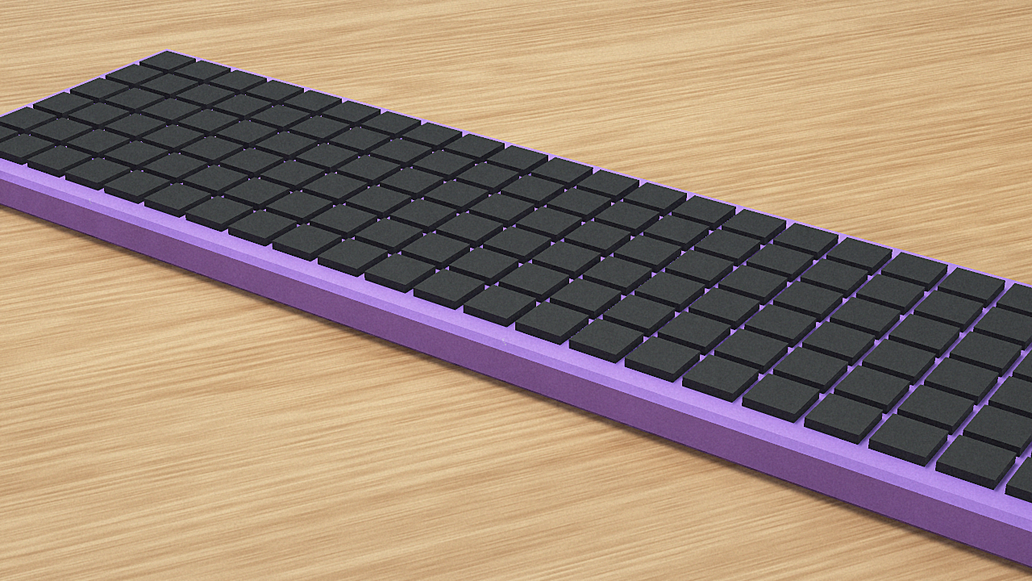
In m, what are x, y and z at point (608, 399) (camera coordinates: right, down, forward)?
(0.026, 0.031, 0.514)

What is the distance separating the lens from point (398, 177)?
0.628 meters

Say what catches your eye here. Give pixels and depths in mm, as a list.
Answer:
- keyboard [563,282]: 561 mm

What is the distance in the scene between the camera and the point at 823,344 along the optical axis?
525mm

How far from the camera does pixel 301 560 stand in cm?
45.7

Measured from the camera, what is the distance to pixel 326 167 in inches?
25.03

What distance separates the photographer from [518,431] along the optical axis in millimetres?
513

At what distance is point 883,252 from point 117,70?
319 millimetres

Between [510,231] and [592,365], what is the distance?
0.086m

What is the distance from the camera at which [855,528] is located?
0.472 metres

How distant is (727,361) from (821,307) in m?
0.047

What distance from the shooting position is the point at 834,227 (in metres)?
0.636

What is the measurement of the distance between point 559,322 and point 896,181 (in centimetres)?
19.5

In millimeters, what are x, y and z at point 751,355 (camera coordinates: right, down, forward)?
(68, 19, 519)

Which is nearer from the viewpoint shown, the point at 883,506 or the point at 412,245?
the point at 883,506

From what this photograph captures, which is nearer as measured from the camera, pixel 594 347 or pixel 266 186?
pixel 594 347

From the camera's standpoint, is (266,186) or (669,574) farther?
(266,186)

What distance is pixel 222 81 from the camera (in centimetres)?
70.7
